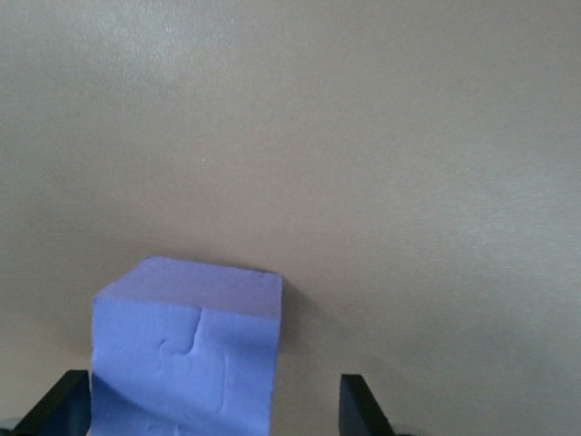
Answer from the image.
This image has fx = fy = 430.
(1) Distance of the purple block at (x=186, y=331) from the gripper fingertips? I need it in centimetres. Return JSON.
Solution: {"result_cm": 4.9}
